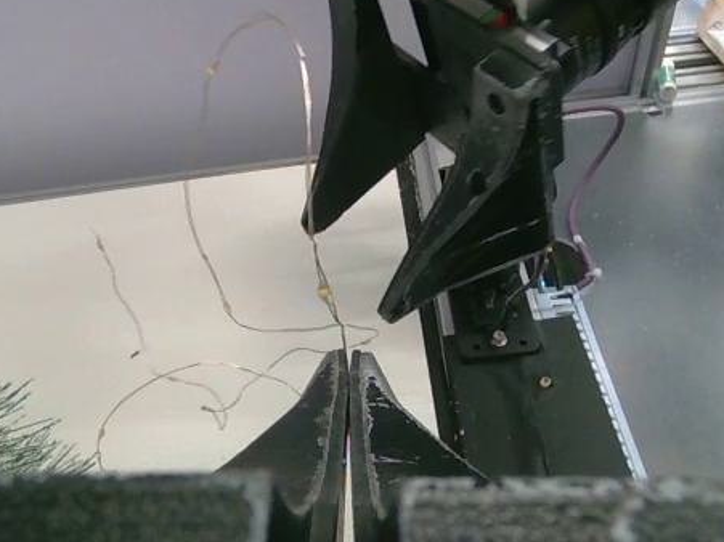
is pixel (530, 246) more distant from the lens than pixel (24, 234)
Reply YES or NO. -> NO
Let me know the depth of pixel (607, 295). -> approx. 578 millimeters
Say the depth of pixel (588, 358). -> approx. 529 millimeters
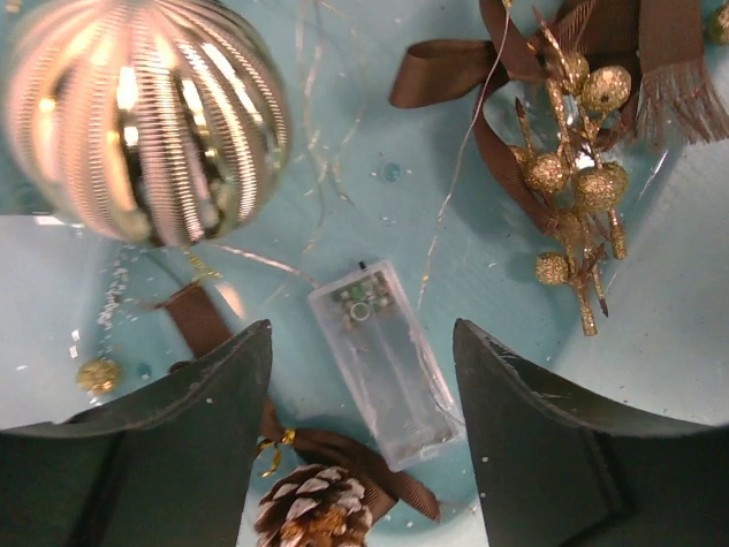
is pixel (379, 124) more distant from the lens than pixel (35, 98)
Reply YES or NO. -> YES
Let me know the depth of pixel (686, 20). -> approx. 137 millimeters
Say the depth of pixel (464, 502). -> approx. 194 millimeters
